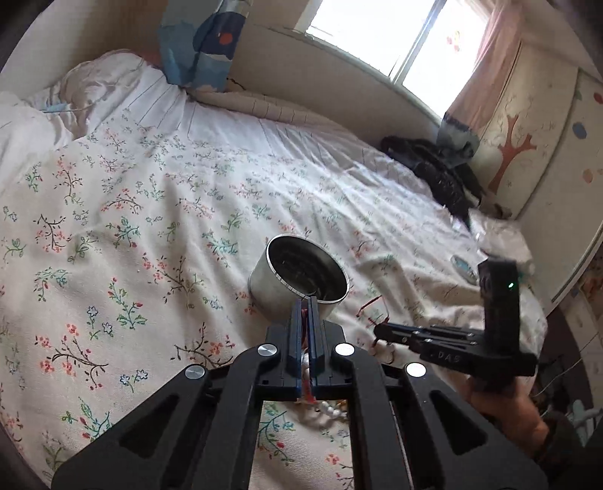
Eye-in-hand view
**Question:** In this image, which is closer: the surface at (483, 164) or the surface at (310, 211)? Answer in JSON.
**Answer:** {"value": "surface at (310, 211)"}

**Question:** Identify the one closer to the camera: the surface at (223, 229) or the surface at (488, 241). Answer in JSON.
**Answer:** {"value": "surface at (223, 229)"}

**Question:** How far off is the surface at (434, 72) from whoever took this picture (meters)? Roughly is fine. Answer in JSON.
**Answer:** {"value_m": 1.01}

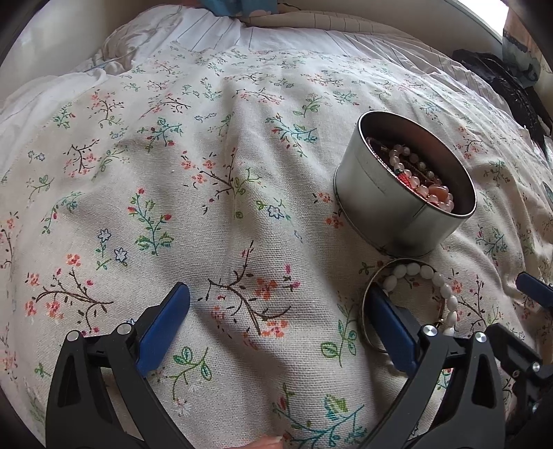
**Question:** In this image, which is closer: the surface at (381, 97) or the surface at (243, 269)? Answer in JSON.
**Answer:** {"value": "surface at (243, 269)"}

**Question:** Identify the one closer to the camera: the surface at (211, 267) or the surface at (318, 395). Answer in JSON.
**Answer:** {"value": "surface at (318, 395)"}

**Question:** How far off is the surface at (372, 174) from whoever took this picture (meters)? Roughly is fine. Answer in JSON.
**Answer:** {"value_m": 0.10}

